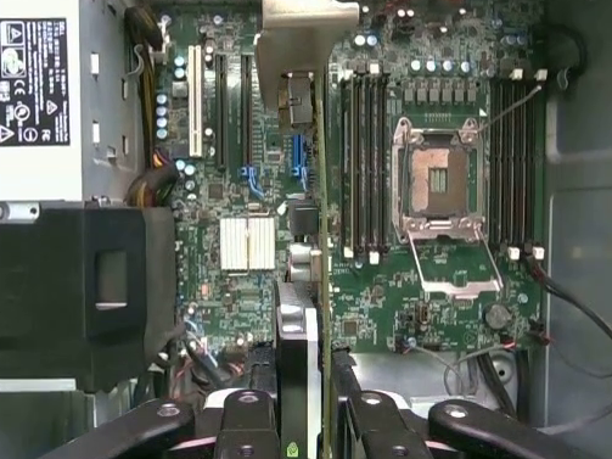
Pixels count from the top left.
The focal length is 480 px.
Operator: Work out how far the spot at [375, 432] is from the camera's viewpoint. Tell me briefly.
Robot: From the lens, the spot at [375, 432] is about 3.7 inches away.
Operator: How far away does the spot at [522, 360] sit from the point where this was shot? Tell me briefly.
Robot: The spot at [522, 360] appears at a camera distance of 17.0 inches.
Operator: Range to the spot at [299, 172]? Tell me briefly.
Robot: From where the picture was taken, the spot at [299, 172] is about 14.9 inches away.
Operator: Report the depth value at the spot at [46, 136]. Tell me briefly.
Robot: The camera is separated from the spot at [46, 136] by 9.1 inches.
